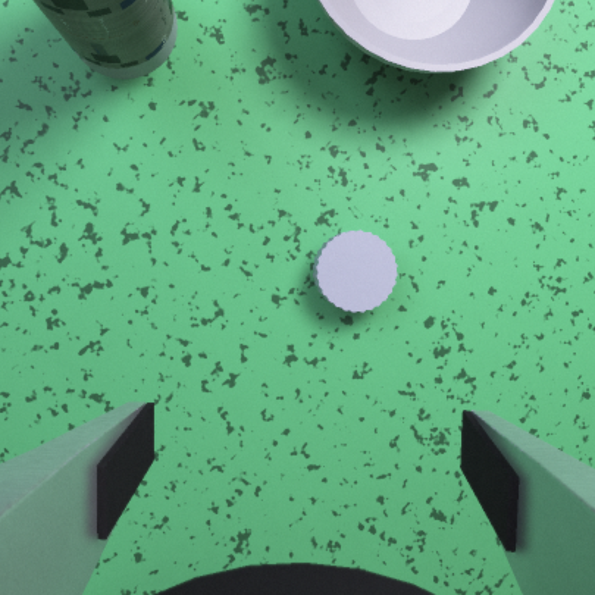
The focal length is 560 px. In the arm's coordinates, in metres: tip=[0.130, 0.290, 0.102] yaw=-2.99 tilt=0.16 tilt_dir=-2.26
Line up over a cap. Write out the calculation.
Cap: pixel (354, 271)
Where the gripper would land: (278, 356)
Offset right in the image ≈ 0.034 m
Offset up in the image ≈ 0.042 m
Image right, in the arm's axes = (cos(yaw), sin(yaw)) = (cos(-2.99), sin(-2.99)) = (-0.989, -0.151)
Image up, in the arm's axes = (-sin(yaw), cos(yaw)) = (0.151, -0.989)
Move = offset right × image right + offset up × image up = 0.034 × (-0.989, -0.151) + 0.042 × (0.151, -0.989) = (-0.027, -0.047) m
Goal = tip + move = (0.130, 0.290) + (-0.027, -0.047) = (0.103, 0.243) m
Distance to move = √((-0.027)² + (-0.047)²) = 0.054 m
Already lined up (within 0.02 m)? 0.054 ≥ 0.02, so no
